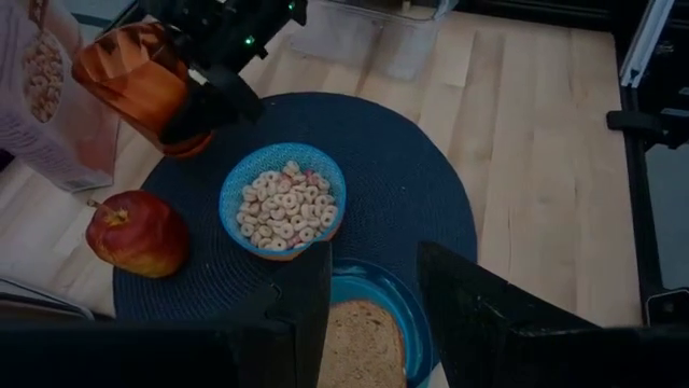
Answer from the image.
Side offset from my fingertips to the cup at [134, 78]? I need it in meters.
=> From here, 0.202m to the left.
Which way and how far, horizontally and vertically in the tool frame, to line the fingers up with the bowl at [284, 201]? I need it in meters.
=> To center the bowl at [284, 201] on the tool axis, the gripper moves 0.070m to the left and 0.062m down.
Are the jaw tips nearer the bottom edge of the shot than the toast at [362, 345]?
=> No.
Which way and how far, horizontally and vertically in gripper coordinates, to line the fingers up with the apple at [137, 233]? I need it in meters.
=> It's 0.188m to the left and 0.073m down.
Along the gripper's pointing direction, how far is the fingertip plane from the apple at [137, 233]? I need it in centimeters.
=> It's 16.8cm.
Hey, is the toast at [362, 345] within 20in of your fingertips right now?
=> Yes.
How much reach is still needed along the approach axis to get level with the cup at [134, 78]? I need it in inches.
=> About 9.1in along the axis.
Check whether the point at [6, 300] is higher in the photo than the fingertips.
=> No.
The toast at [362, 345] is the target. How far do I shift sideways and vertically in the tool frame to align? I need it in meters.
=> Move the gripper 0.003m to the right and 0.173m down.
